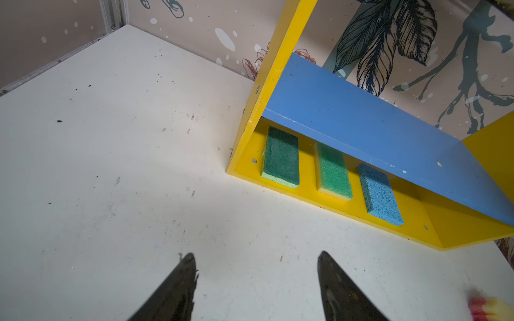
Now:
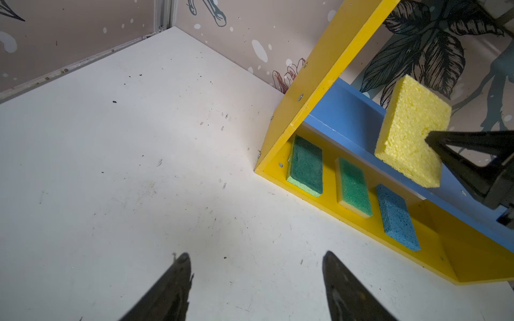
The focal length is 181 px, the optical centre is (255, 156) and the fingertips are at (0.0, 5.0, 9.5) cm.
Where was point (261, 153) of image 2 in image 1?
[232, 151]
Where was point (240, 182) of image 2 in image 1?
[210, 186]
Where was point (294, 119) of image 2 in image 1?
[251, 116]
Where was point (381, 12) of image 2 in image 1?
out of view
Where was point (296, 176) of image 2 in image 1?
[269, 170]
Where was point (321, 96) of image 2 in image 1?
[273, 87]
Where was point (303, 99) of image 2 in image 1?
[258, 92]
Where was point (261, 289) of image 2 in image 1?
[238, 296]
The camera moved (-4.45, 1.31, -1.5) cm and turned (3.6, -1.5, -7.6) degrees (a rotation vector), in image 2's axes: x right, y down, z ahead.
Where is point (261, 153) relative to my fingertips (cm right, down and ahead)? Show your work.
Same point in image 1: (232, 151)
Lens distortion: small
Without the rotation = (232, 151) rotated by (-3.6, 1.5, 7.6) degrees = (237, 160)
Disparity in x = 237 − 261 = -24 px
Pixels from centre = 237 − 255 = -18 px
Depth = (focal length × move right − pixels from centre × move ahead) / disparity = (181 × (-4.45) − (-18) × (-1.5)) / (-24) = (-805.45 − 27) / (-24) = -832.45 / (-24) = 34.7 cm
Right of the camera ≈ 1.0 cm
Down from the camera ≈ -0.6 cm
Offset = (right, down, depth) − fingertips = (1.0, -0.6, 34.7) − (0.0, 5.0, 9.5) = (1.0, -5.6, 25.2) cm
Is that point where the fingertips would close? no
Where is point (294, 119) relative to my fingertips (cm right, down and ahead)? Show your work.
Same point in image 1: (251, 116)
Lens distortion: small
Without the rotation = (251, 116) rotated by (-3.6, 1.5, 7.6) degrees = (260, 128)
Disparity in x = 260 − 294 = -34 px
Pixels from centre = 260 − 255 = 5 px
Depth = (focal length × move right − pixels from centre × move ahead) / disparity = (181 × (-4.45) − 5 × (-1.5)) / (-34) = (-805.45 − (-7.5)) / (-34) = -797.95 / (-34) = 23.5 cm
Right of the camera ≈ 5.0 cm
Down from the camera ≈ -4.5 cm
Offset = (right, down, depth) − fingertips = (5.0, -4.5, 23.5) − (0.0, 5.0, 9.5) = (5.0, -9.5, 14.0) cm
Is that point where the fingertips would close? no
